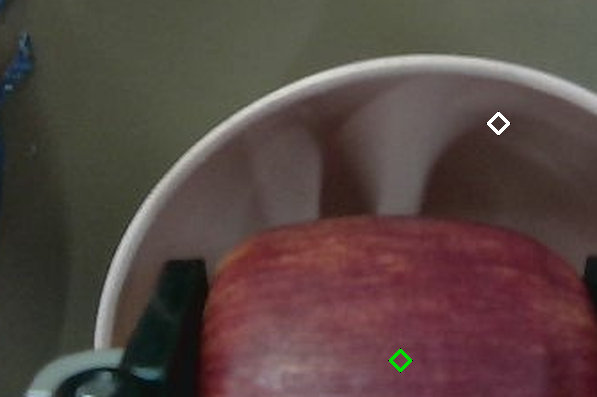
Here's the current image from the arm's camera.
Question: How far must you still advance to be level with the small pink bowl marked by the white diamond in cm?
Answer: 3.4

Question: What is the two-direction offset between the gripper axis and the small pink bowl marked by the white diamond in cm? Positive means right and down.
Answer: +2.4, -2.7

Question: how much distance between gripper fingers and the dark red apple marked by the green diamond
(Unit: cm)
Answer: 4.1

